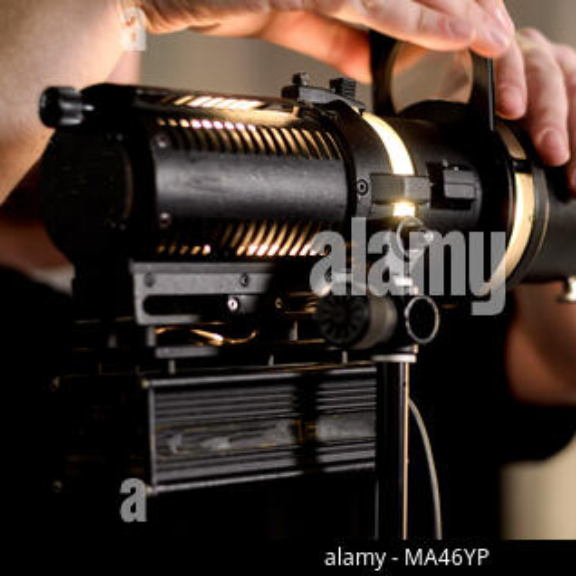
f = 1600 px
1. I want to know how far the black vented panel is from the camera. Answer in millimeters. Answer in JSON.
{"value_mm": 1152}
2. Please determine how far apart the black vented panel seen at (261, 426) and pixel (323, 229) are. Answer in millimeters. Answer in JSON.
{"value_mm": 151}
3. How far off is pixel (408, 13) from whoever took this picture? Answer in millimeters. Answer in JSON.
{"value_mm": 1300}
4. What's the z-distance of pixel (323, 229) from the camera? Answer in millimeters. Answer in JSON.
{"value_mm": 1175}
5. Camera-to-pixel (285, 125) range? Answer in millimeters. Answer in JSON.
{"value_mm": 1177}
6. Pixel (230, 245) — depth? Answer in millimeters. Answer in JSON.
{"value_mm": 1137}
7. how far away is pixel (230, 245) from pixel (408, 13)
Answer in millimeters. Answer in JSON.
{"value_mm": 282}
